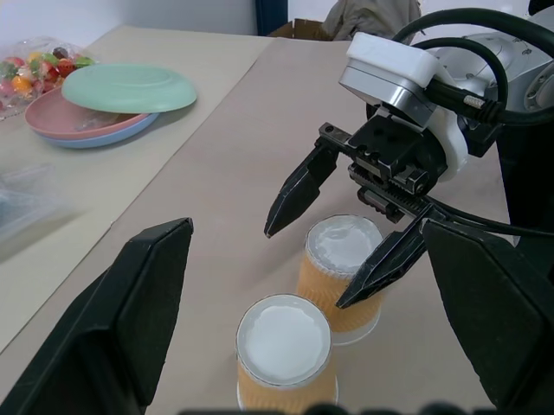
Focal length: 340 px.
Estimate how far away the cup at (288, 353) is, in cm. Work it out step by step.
Actual size ≈ 4.8 cm
Edges: (237, 355), (331, 353)
Size in pixels = √((331 - 237)² + (355 - 353)²) = 94 px
Depth = focal length · actual size / size in pixels = 340 · 4.8 / 94 = 17.4 cm
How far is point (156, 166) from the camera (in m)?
0.427
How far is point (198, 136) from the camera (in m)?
0.474
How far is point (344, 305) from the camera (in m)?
0.200
